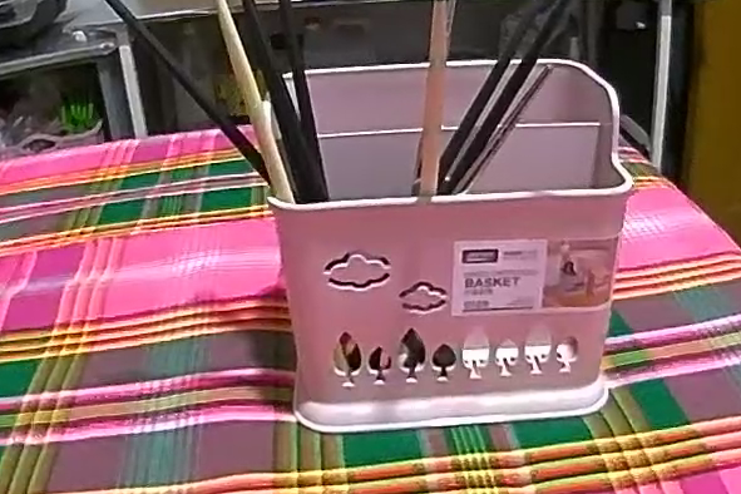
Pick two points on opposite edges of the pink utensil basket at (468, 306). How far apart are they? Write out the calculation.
Real size ~ 13.9 cm
Edge pixels: (281, 254), (621, 232)
Apparent size = sqrt((621 - 281)**2 + (254 - 232)**2) = 341 px
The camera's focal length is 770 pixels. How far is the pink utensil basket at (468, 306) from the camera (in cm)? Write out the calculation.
Distance = focal length * real size / apparent size = 770 * 13.9 / 341 = 31.4 cm
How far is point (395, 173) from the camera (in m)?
0.332
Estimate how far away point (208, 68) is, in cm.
159.6
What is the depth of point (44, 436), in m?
0.367
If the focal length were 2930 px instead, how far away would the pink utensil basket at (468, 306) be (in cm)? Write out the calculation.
Distance = focal length * real size / apparent size = 2930 * 13.9 / 341 = 119.4 cm
